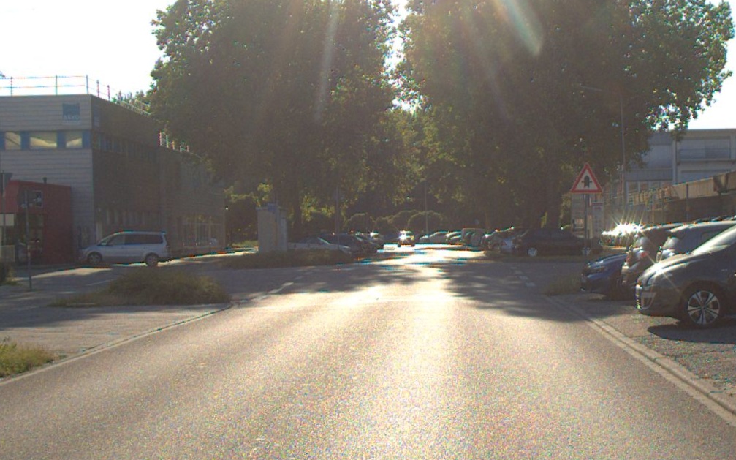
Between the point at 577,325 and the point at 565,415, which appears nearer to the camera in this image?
the point at 565,415

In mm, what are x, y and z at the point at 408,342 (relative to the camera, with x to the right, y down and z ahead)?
(570, 1512, 16603)

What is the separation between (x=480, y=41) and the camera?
60.9 metres

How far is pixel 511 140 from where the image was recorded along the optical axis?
5997cm

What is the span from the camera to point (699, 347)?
580 inches

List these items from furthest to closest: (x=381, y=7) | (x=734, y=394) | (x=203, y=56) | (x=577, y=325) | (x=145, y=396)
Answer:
(x=381, y=7) → (x=203, y=56) → (x=577, y=325) → (x=145, y=396) → (x=734, y=394)

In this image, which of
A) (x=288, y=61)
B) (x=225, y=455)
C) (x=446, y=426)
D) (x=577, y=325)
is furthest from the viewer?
(x=288, y=61)

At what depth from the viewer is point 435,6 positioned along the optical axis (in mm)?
64173

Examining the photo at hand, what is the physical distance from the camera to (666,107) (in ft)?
217

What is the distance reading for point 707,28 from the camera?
65812mm

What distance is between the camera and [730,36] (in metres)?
66.7

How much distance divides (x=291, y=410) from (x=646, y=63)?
182 ft

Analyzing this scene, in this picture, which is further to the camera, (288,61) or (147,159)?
(147,159)

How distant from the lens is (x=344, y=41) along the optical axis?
72.6 metres

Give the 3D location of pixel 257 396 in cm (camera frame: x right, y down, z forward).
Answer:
(-107, 154, 1169)

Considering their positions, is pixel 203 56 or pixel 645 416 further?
pixel 203 56

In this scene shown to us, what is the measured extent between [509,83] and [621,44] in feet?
24.9

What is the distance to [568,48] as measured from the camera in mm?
61674

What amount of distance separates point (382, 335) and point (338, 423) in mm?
8160

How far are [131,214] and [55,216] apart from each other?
11.6 metres

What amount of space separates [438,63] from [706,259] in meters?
49.5

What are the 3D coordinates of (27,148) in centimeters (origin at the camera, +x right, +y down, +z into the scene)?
(-1823, -416, 6556)

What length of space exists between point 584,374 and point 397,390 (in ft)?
7.64
